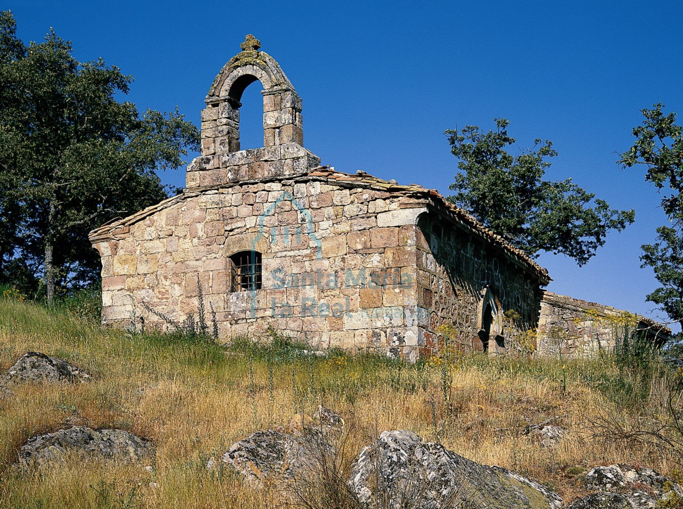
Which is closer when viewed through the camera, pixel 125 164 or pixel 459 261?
pixel 459 261

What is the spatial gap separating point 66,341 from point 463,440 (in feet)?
24.8

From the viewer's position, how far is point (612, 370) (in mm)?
10789

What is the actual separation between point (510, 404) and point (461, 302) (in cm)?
508

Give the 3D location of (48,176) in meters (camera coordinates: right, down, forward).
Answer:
(-9.30, -2.46, 22.38)

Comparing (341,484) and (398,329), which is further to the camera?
(398,329)

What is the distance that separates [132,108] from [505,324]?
48.4 ft

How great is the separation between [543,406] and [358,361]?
3.42 metres

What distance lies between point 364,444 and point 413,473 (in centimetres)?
162

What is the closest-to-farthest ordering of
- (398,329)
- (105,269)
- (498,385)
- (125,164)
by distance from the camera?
(498,385)
(398,329)
(105,269)
(125,164)

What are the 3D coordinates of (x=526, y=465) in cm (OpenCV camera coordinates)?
(190, 217, 725)

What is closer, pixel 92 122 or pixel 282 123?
pixel 282 123

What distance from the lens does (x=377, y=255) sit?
12711 millimetres

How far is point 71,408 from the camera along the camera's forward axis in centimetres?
831

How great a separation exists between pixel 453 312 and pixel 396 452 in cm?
825

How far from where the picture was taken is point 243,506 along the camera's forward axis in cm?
587

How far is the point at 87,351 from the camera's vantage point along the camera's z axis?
11.5 metres

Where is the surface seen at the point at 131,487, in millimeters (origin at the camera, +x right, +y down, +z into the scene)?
(-1889, 2085, 6324)

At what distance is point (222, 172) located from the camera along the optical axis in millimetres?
14383

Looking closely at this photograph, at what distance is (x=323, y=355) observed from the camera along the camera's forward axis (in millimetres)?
12570

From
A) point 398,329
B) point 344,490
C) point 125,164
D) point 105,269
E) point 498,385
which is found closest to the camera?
point 344,490

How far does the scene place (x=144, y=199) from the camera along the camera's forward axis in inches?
919

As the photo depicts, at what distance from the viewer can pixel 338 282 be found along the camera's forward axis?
13031mm
